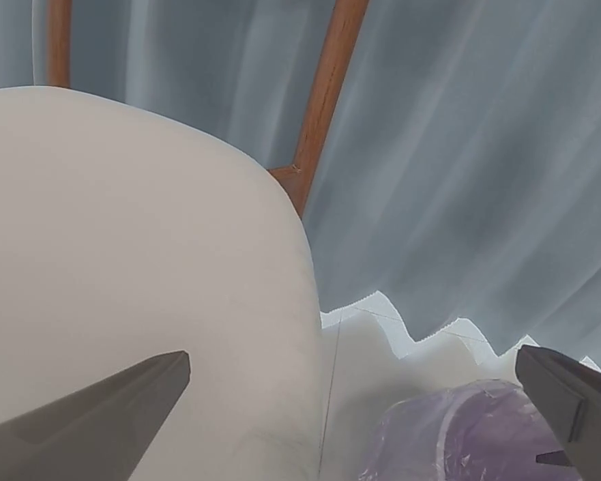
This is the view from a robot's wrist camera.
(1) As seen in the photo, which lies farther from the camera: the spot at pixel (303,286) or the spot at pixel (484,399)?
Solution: The spot at pixel (484,399).
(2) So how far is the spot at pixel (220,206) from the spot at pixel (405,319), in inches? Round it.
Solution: 22in.
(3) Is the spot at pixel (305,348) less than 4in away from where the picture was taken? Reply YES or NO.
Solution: NO.
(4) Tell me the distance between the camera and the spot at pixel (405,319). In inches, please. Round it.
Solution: 28in.
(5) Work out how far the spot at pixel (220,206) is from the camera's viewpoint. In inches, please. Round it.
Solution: 9in.
